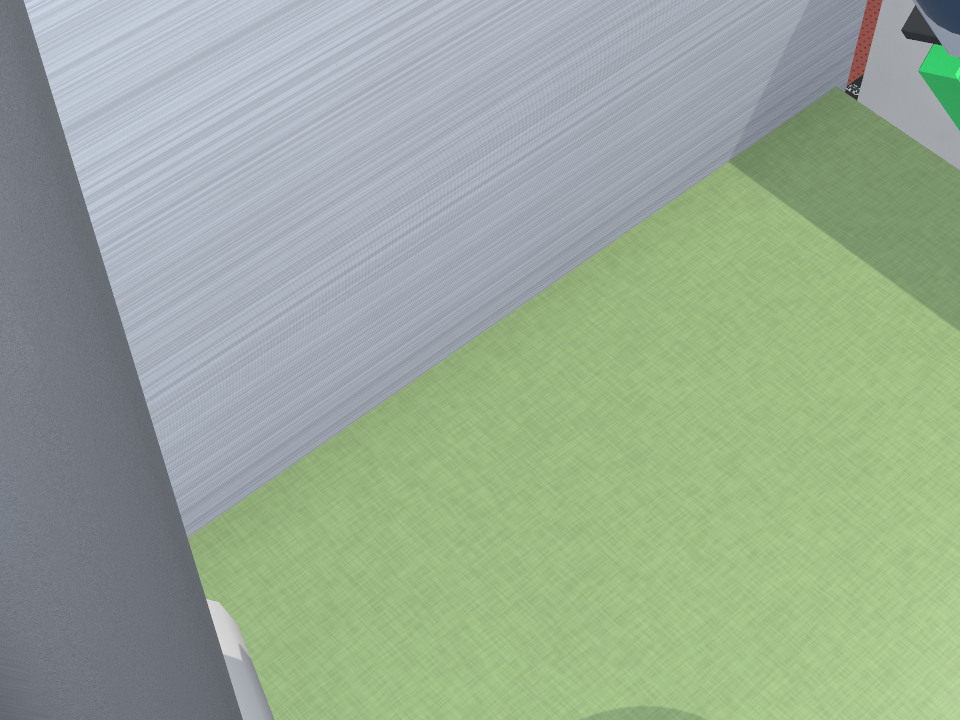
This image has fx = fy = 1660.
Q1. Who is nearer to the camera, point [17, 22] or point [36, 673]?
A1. point [17, 22]

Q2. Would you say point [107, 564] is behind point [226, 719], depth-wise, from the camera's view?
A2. no

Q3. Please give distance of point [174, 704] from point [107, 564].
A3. 0.087 m

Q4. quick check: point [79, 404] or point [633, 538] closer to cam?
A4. point [79, 404]

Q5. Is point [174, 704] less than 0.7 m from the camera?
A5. yes

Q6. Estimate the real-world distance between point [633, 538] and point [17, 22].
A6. 0.585 m

